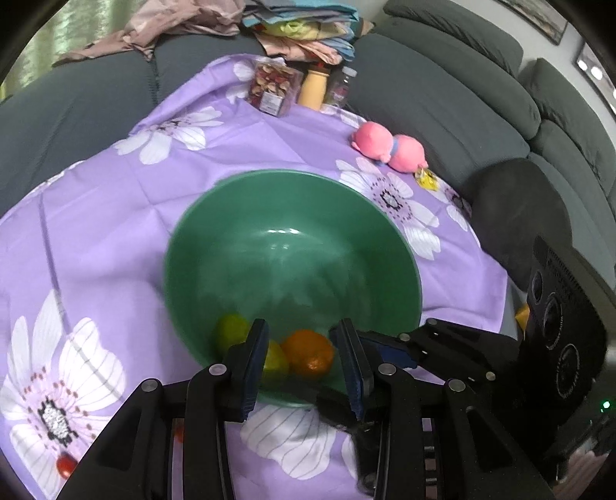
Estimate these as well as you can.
How much extra depth does the snack jar near (x=272, y=86) have over the purple floral cloth near (x=115, y=238)?
(1) 10 cm (2) 20 cm
2
Is the spot at (x=378, y=143) less than 60 cm from the camera?
(1) No (2) Yes
2
Calculate the distance from the purple floral cloth near (x=115, y=238) to the tan bottle near (x=313, y=88).
(1) 40 cm (2) 58 cm (3) 28 cm (4) 85 cm
2
If I'm looking through this camera, how far away is the tan bottle near (x=313, y=88)?
(1) 104 cm (2) 51 cm
2
the camera and the orange near (x=310, y=351) more than 33 cm apart?
(1) Yes (2) No
2
in the picture how much farther away the pink plush near (x=389, y=148) is than the green fruit near (x=231, y=331)
(1) 41 cm (2) 27 cm
2
Depth of the spot at (x=199, y=310) minus depth of the spot at (x=459, y=351)?
(1) 7 cm (2) 3 cm (3) 14 cm (4) 31 cm
1
